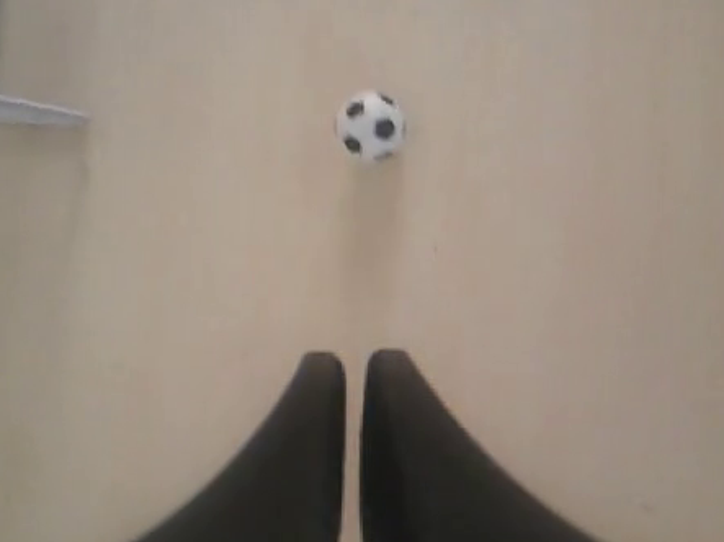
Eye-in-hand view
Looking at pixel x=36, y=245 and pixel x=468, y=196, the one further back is pixel x=36, y=245.
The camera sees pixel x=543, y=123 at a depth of 0.39 m.
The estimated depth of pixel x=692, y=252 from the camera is 0.36 m.
